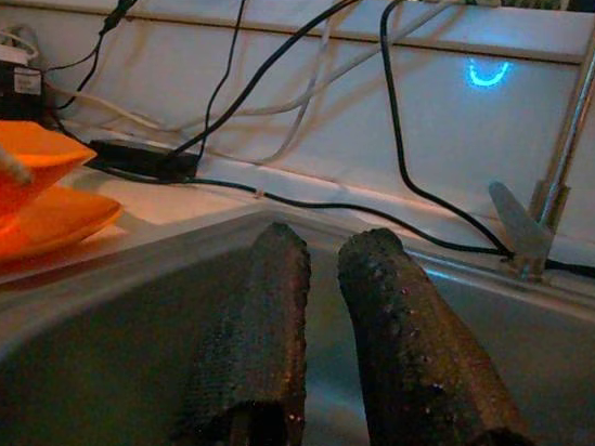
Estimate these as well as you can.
Operator: How much distance separates the camera from the surface at (448, 325)?
a: 1.7 inches b: 2.7 inches c: 1.1 inches
Robot: b
Operator: Is the surface at (290, 281) farther from the camera than the surface at (103, 97), or is it the other way around?
a: the surface at (290, 281) b: the surface at (103, 97)
Robot: b
Operator: Could you estimate how far the surface at (421, 56) is from the camera?
a: 11.0 inches b: 6.9 inches c: 17.6 inches
Robot: c
